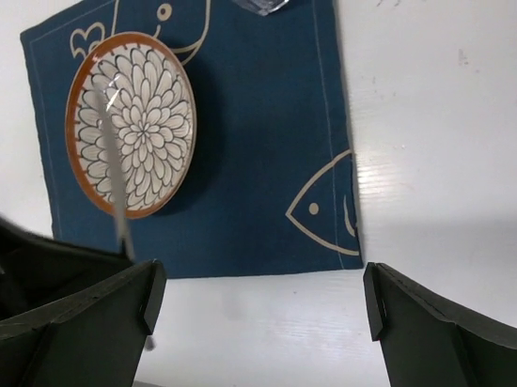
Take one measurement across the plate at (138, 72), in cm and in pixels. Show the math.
Physical span ≈ 20.4 cm
Edges: (131, 32), (131, 217)
Span in the image = 217 - 32 = 185 px
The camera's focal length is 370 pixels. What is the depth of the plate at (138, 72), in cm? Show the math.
Depth = focal length * physical span / span in the image = 370 * 20.4 / 185 = 40.8 cm
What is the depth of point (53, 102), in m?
0.522
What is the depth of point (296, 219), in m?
0.370
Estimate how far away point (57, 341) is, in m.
0.084
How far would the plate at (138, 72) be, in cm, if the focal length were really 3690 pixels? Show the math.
Depth = focal length * physical span / span in the image = 3690 * 20.4 / 185 = 406.9 cm
